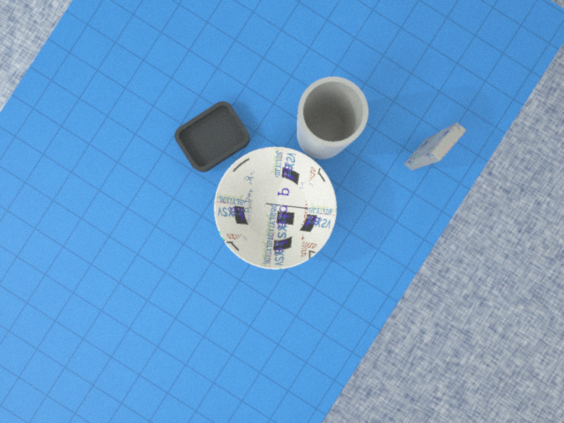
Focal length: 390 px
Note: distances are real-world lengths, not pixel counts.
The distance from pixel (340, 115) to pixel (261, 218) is 14.5 cm.
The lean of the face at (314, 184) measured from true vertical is 33°.
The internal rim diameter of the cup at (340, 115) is 5.4 cm.
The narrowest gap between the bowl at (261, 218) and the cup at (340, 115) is 0.7 cm.
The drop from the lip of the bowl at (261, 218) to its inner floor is 4.4 cm.
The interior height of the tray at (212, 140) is 0.8 cm.
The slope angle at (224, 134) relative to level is 0°.
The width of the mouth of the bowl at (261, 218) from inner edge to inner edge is 12.3 cm.
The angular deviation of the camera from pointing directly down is 0°.
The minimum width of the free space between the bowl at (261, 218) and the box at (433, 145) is 9.3 cm.
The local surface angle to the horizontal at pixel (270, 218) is 0°.
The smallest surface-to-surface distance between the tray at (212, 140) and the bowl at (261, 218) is 2.8 cm.
